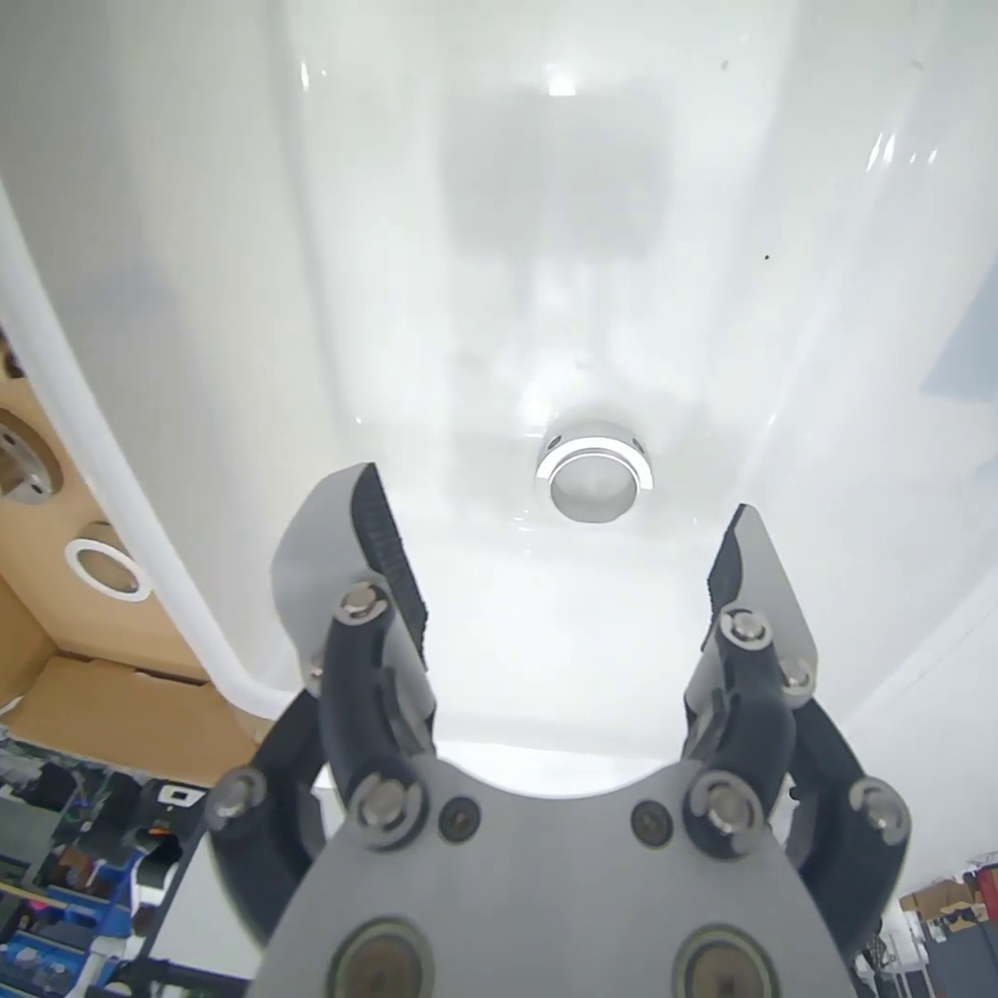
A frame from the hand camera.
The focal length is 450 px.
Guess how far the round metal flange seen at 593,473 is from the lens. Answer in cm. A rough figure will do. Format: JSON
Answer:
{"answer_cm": 19}
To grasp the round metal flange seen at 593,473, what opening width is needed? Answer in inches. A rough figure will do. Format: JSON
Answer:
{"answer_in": 2}
